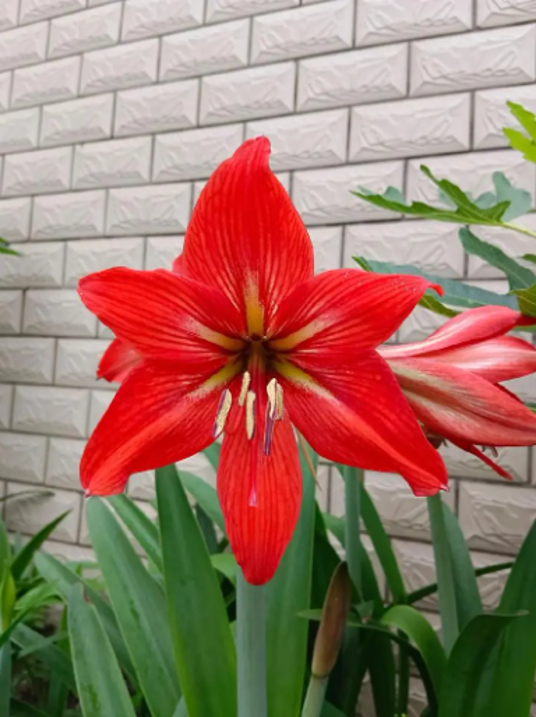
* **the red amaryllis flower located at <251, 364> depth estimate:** 13 inches.
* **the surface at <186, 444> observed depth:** 12 inches.
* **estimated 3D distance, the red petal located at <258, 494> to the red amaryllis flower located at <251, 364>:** 2 inches.
